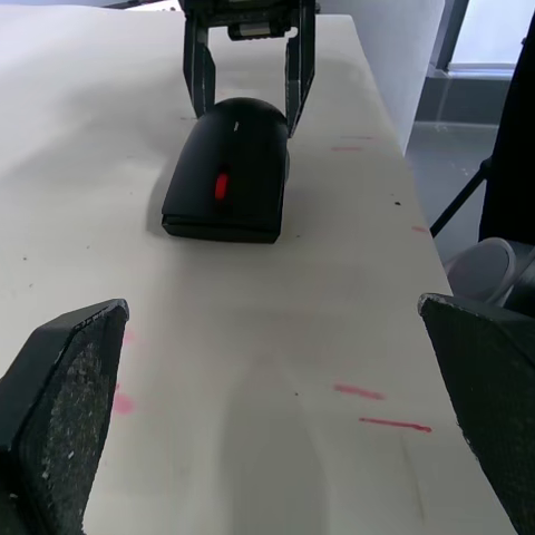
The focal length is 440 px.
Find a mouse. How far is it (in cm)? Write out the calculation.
Location: (226, 188)
Endpoints: (178, 162), (286, 176)
Apparent span = √((286 - 178)² + (176 - 162)²) = 109 px
Real span ≈ 5.8 cm
Distance = focal length · real span / apparent span = 440 · 5.8 / 109 = 23.4 cm
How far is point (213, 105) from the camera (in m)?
0.267
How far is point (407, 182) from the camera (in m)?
0.276
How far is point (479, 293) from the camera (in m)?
0.422
